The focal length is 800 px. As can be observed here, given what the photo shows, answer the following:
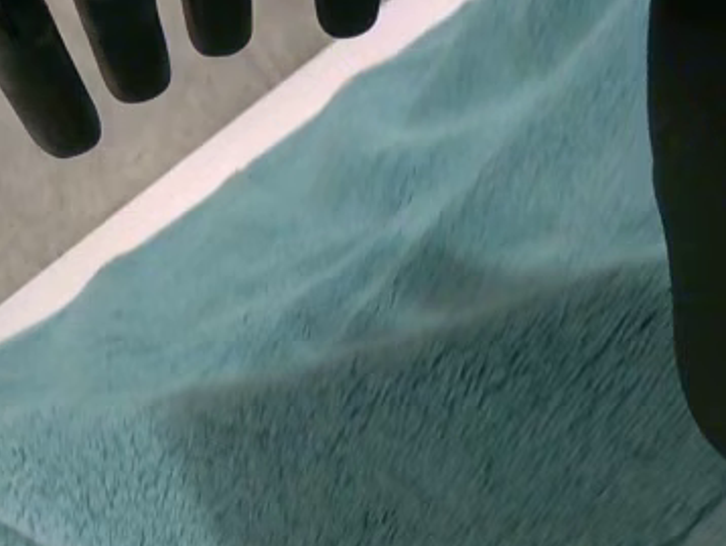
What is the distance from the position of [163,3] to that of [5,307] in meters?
0.265

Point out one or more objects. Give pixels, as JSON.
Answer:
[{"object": "towel", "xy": [386, 494]}]

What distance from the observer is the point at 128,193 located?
25.37 inches

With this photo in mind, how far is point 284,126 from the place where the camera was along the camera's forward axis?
0.584 m

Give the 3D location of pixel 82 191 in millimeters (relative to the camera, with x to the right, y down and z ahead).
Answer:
(-222, -64, 632)

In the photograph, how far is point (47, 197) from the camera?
0.622 m

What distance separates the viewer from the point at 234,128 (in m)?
0.644

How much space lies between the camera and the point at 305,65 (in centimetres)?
67.1

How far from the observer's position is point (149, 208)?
604 millimetres

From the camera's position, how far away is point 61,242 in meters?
0.631

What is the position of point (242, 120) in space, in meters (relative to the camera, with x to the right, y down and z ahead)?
(-0.098, -0.123, 0.652)

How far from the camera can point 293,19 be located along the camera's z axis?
674 mm
